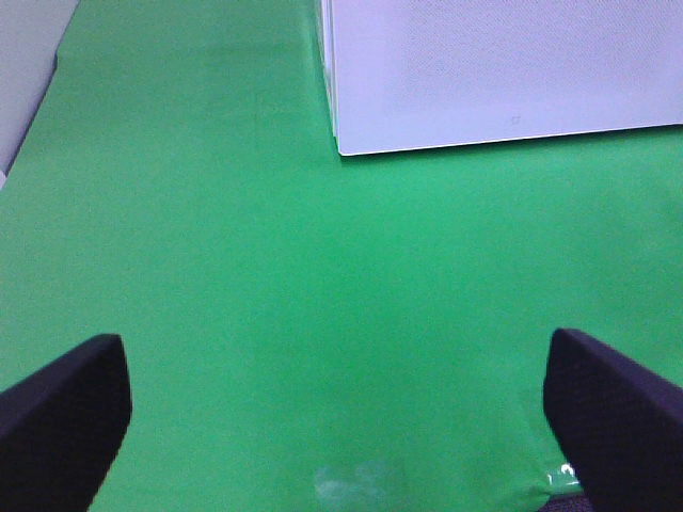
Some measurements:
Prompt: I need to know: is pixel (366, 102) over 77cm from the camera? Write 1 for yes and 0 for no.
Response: 0

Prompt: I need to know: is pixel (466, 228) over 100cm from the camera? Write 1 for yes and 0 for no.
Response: 0

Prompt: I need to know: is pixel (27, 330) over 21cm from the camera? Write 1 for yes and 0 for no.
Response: 1

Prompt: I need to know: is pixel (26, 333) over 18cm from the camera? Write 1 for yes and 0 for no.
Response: 1

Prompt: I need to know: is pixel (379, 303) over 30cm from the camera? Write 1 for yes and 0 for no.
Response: 1

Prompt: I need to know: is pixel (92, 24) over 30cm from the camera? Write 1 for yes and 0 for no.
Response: 1

